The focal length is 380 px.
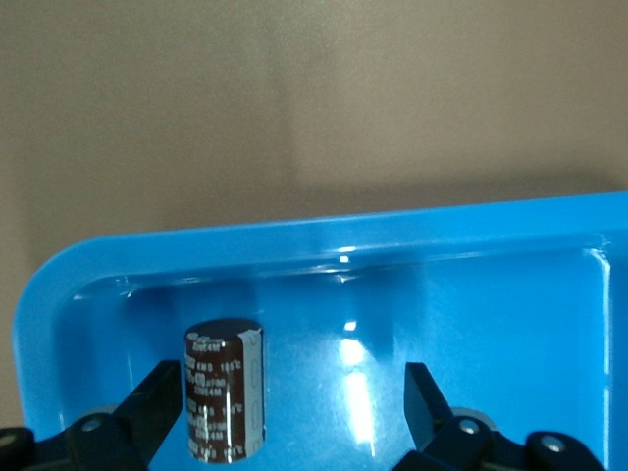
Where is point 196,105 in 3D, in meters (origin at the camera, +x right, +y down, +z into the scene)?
(-0.049, -0.054, 0.154)

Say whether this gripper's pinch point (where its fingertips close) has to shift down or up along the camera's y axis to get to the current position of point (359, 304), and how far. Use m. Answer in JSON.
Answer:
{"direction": "up", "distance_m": 0.034}

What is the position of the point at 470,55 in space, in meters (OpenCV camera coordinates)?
(0.065, -0.078, 0.160)

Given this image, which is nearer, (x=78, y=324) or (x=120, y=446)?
(x=120, y=446)

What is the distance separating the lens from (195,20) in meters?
0.150

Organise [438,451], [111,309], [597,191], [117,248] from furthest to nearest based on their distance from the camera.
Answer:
[597,191] → [111,309] → [117,248] → [438,451]

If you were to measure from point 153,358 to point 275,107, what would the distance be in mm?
117

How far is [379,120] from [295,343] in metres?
0.102

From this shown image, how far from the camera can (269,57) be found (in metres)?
0.154

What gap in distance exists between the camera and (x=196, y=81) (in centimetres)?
15.3

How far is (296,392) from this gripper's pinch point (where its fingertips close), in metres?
0.005

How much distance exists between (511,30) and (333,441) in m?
0.195

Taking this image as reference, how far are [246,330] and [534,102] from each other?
0.154 metres

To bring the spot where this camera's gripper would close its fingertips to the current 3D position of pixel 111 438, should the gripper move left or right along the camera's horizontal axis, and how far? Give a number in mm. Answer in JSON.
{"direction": "left", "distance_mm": 44}

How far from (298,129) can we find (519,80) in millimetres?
98

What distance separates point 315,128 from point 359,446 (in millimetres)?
143

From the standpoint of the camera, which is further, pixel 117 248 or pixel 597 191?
pixel 597 191

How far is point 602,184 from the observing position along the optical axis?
0.559ft

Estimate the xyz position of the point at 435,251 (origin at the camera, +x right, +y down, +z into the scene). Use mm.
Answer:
(44, 5, 143)

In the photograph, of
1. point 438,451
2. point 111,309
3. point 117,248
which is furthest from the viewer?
point 111,309

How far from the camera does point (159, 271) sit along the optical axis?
5.06 inches

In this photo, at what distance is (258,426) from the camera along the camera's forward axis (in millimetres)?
142

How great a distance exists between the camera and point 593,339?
0.573ft

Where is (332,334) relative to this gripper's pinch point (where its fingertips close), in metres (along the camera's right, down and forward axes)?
(0.017, -0.021, 0.001)

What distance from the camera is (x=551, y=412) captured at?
0.177 metres

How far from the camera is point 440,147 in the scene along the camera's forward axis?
0.535ft

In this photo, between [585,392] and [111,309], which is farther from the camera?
[585,392]
